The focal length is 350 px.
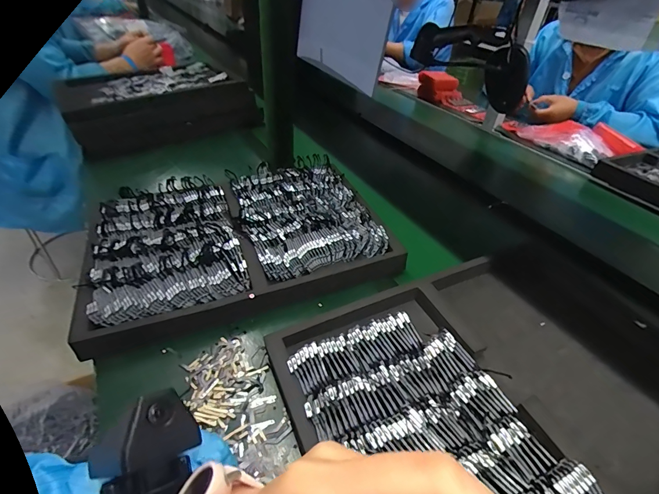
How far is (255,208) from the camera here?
1.872 feet

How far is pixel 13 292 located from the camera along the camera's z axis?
128.0 centimetres

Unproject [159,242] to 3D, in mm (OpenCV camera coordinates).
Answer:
(-248, -6, 506)

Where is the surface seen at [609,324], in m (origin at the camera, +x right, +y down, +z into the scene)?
(0.433, 0.119, 0.535)

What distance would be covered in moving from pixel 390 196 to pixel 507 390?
113.8 centimetres

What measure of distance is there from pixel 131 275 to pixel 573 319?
0.671m

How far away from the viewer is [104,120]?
74.5 centimetres

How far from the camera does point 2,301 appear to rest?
1.250 m

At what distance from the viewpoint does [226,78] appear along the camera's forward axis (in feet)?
3.011

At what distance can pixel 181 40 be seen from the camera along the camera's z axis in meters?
1.446

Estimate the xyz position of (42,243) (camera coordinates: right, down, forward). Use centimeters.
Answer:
(-116.4, -1.5, 140.7)

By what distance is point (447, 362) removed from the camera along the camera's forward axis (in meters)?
0.367

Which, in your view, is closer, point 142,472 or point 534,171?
point 142,472

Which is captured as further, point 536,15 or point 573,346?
point 536,15

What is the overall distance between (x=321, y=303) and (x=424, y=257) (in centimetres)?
37.6

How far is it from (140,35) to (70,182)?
1.791 feet

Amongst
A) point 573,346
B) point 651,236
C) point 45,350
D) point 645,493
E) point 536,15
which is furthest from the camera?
point 45,350

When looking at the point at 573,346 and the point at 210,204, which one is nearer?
the point at 573,346

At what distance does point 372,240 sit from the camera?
0.526 meters

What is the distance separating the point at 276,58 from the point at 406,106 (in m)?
0.792

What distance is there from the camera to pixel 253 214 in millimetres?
557

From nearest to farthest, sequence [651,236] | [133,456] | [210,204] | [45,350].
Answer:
[133,456], [210,204], [651,236], [45,350]

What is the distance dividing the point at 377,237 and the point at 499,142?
0.705m
